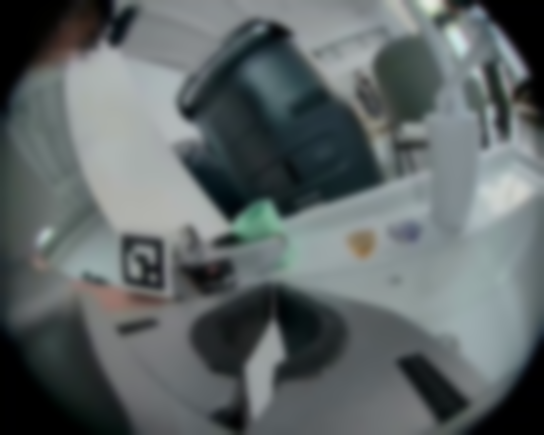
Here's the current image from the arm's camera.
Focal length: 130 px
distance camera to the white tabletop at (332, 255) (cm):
15.8
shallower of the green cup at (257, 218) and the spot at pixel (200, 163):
green cup at (257, 218)
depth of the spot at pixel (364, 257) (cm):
12.9
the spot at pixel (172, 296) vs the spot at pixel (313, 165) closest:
spot at pixel (172, 296)
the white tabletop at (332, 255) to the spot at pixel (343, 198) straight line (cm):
9.3
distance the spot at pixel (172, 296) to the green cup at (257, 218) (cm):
12.0
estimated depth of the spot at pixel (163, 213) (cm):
24.0
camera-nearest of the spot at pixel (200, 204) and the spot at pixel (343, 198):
spot at pixel (343, 198)
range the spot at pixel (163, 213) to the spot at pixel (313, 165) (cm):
42.9
